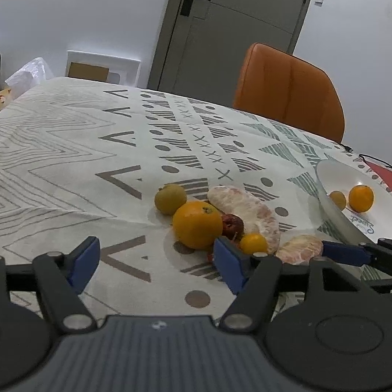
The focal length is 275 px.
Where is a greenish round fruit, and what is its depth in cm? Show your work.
Position in the image: (170, 198)
Edges: (158, 209), (182, 187)
Span in the image = √((182 − 158)² + (209 − 187)²) = 33 px
True span ≈ 2.8 cm
Depth = focal length × true span / span in the image = 275 × 2.8 / 33 = 23.3 cm
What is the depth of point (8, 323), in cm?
5.3
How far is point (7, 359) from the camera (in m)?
0.04
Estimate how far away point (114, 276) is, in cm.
17.1
